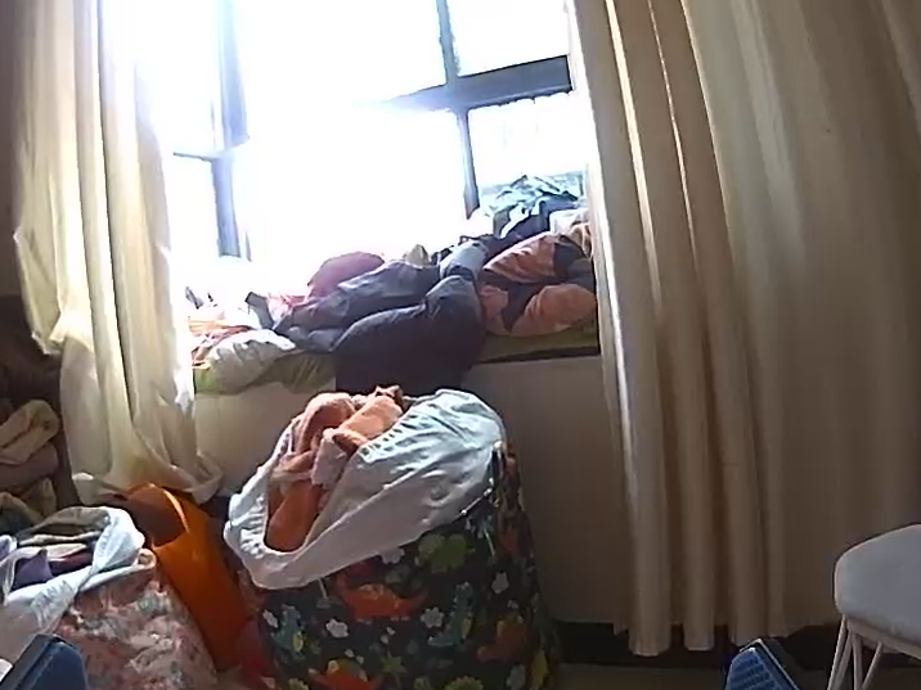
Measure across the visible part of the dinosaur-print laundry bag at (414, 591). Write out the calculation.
True size ~ 50.8 cm
Edges: (262, 639), (533, 554)
Apparent size = sqrt((533 - 262)**2 + (639 - 554)**2) = 284 px
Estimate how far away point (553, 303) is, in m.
1.491
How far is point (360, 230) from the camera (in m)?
2.480
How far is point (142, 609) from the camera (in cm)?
149.3
